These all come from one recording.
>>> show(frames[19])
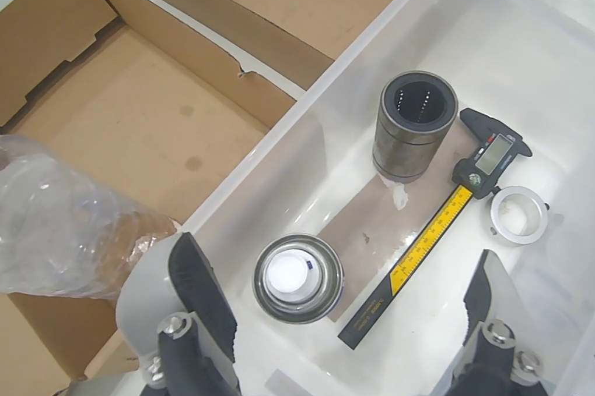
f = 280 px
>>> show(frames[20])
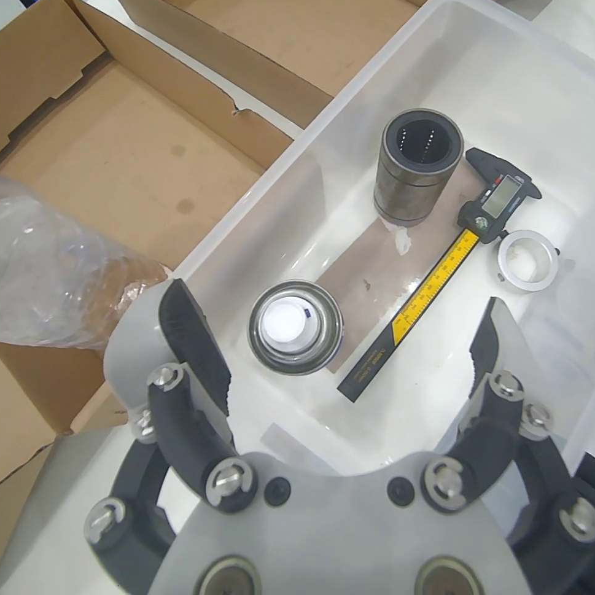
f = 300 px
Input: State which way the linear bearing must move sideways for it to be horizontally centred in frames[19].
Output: Left
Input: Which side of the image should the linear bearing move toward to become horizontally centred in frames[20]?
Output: Left
